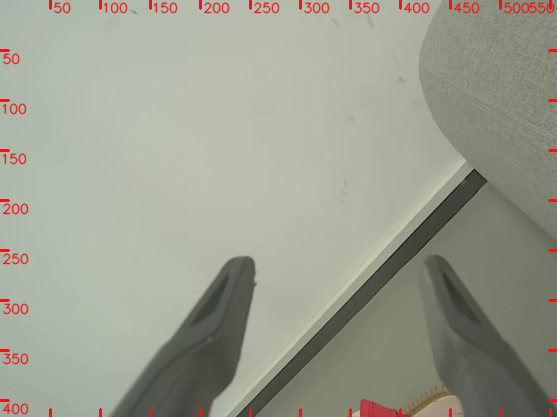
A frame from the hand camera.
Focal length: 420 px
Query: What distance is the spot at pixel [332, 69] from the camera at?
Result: about 61.0 centimeters
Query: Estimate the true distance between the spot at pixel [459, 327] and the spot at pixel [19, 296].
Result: about 86.3 centimeters
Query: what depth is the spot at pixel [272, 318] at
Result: about 82.6 centimeters
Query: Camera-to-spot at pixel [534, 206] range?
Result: about 30.4 centimeters
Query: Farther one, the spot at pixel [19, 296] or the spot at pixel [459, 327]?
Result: the spot at pixel [19, 296]
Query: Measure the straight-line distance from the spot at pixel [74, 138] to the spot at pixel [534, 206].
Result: about 60.9 centimeters
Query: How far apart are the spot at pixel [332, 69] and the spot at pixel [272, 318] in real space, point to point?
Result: about 48.1 centimeters
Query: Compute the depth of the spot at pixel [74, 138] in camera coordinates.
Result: about 65.2 centimeters
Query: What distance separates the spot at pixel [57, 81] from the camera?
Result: about 61.7 centimeters
